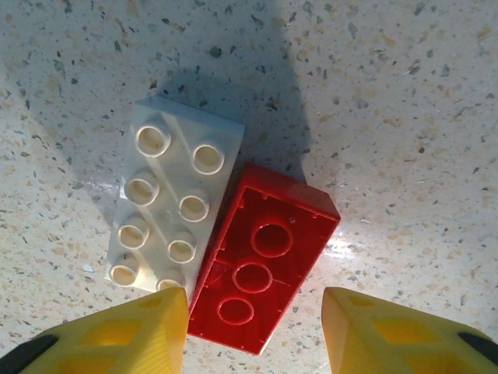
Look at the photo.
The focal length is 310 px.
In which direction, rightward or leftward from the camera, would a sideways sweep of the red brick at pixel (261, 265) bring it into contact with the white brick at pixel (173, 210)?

leftward

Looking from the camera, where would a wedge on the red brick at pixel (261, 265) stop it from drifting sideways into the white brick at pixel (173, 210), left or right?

left

